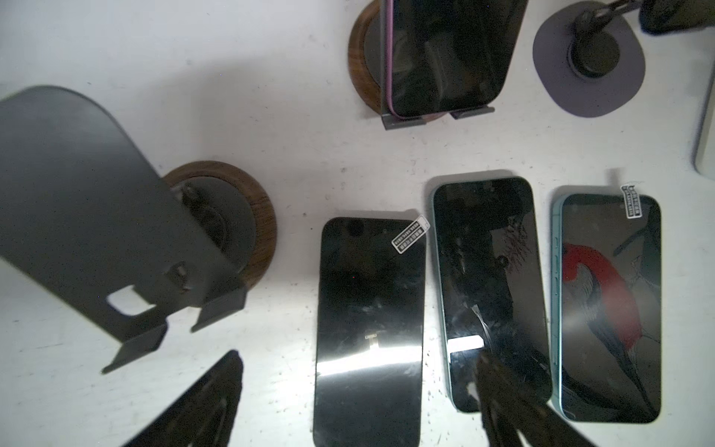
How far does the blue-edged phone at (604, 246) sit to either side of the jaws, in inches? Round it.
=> 7 in right
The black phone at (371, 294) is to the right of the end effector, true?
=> yep
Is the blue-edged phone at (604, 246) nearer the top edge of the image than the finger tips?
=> yep
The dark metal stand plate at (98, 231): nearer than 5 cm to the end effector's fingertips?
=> nope
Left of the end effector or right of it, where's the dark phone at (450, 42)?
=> right
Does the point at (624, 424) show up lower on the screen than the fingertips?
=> yep
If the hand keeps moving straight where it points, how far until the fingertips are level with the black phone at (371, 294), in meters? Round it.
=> around 0.07 m
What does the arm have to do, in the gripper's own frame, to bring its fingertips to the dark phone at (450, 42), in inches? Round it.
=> 2 in right, 4 in up, 4 in forward
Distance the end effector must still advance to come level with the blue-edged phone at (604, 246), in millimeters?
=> around 85 mm
